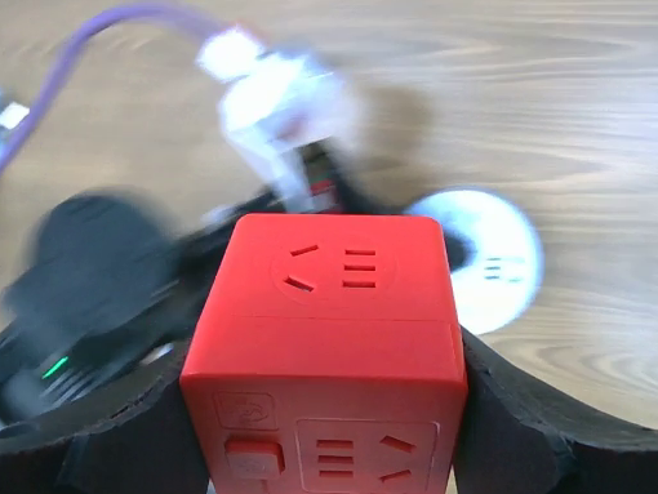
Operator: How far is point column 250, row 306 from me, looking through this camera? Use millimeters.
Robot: Roughly 117 millimeters.
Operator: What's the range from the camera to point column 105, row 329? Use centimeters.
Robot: I'd say 19.2 centimeters.
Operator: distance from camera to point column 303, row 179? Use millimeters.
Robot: It's roughly 258 millimeters from the lens.
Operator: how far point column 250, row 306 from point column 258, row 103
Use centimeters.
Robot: Close to 14.3 centimeters.
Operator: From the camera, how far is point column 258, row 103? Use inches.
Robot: Approximately 9.3 inches.
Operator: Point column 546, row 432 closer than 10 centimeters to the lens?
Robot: Yes
